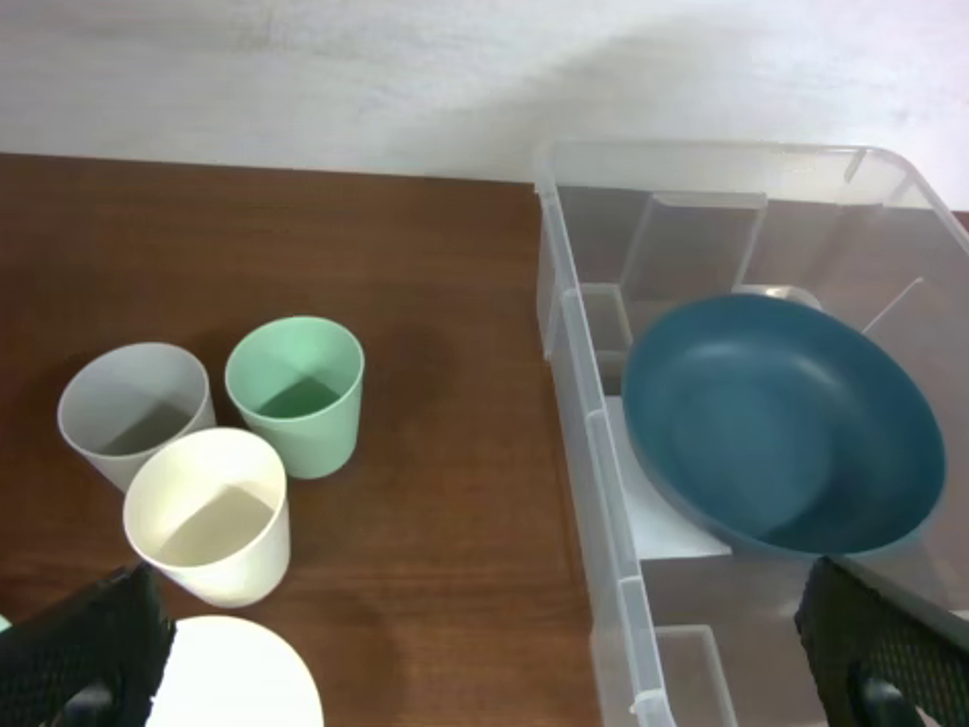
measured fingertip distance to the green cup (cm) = 35
